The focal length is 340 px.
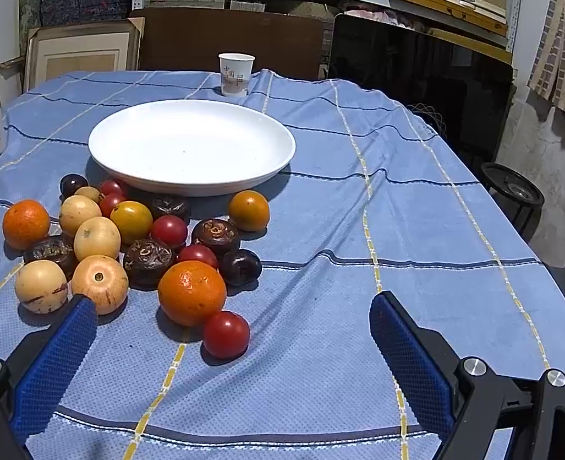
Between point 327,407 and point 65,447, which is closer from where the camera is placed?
point 65,447

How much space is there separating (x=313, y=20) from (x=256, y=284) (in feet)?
4.631

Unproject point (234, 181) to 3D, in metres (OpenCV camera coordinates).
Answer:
(-0.046, -0.046, 0.318)

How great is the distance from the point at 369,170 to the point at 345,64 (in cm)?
110.6

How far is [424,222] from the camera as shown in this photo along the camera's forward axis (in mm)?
374

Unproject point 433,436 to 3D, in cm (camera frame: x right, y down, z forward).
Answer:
(10.1, 13.2, 17.3)

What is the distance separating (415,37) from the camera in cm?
125.1

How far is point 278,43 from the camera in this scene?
4.417 ft

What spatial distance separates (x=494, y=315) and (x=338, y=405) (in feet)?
0.597

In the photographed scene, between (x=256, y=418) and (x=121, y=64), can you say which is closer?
(x=256, y=418)

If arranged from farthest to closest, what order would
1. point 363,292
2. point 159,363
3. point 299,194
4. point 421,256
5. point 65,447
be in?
point 299,194, point 421,256, point 363,292, point 159,363, point 65,447

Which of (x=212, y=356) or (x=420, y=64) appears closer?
(x=212, y=356)

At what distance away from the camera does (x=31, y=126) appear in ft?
1.420

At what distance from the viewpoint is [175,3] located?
4.101 feet

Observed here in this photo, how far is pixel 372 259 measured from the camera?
315 mm

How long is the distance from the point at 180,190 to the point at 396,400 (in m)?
0.257

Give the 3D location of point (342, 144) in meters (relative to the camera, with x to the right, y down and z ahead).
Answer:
(0.098, -0.134, 0.523)

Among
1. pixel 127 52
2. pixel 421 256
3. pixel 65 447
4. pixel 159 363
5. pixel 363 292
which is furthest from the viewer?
pixel 127 52

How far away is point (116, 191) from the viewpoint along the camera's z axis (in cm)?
30.2

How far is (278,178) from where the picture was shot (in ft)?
1.346

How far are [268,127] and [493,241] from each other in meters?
0.340

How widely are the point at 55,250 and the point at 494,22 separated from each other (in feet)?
6.292

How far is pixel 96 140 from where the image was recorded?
14.06 inches
